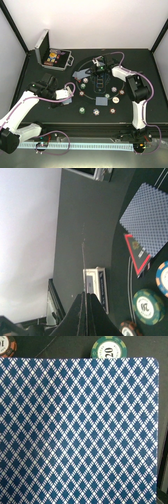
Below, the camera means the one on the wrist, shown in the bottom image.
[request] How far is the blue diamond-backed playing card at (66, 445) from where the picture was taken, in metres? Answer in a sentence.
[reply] In this image, the depth of the blue diamond-backed playing card at (66, 445) is roughly 0.062 m.
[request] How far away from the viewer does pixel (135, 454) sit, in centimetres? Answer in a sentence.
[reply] Pixel (135, 454) has a depth from the camera of 6.5 cm.
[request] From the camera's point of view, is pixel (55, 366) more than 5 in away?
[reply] nope
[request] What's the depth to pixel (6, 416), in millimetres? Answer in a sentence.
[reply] Pixel (6, 416) sits 59 mm from the camera.
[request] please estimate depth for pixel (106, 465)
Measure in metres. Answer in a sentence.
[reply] Pixel (106, 465) lies at roughly 0.064 m from the camera.
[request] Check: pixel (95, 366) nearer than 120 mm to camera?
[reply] yep
